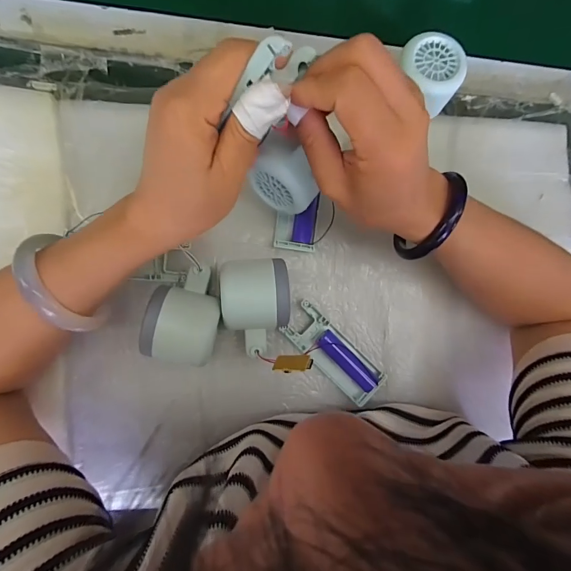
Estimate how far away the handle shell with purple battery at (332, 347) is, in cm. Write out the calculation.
Opposite edges: (299, 302), (383, 382)
Actual size ≈ 10.6 cm
Size in the image = √((383 - 299)² + (382 - 302)²) = 116 px
Focal length ≈ 360 px
Distance from the camera = focal length · actual size / size in the image = 360 · 10.6 / 116 = 32.9 cm
